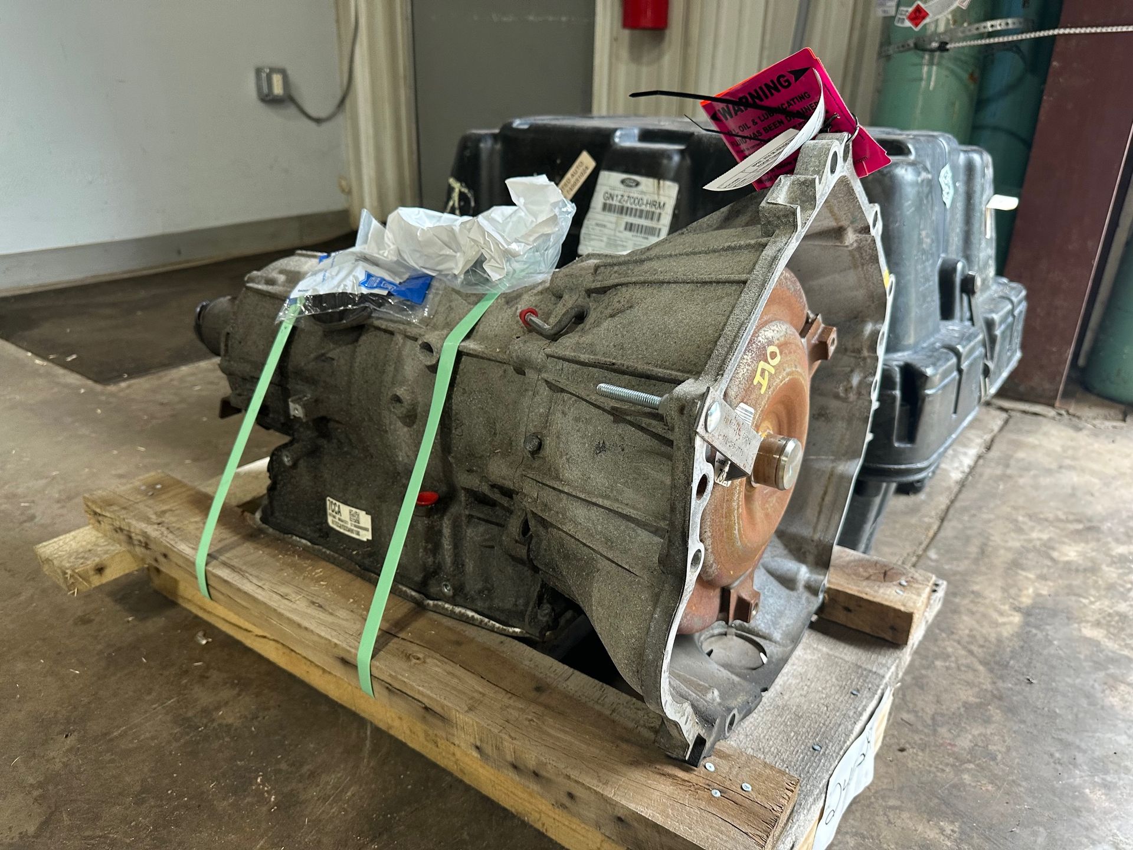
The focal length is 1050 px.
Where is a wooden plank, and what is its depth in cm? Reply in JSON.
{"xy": [113, 560], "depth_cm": 126.8}
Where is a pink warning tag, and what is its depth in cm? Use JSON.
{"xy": [798, 107], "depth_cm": 89.3}
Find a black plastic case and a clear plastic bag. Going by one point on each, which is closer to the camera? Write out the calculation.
Black plastic case: at (917, 247), depth ≈ 131.8 cm
Clear plastic bag: at (441, 254), depth ≈ 109.6 cm
Compare the depths: 109.6 < 131.8
Answer: clear plastic bag
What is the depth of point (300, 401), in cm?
115.7
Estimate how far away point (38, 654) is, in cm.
125.2
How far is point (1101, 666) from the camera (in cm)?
133.7
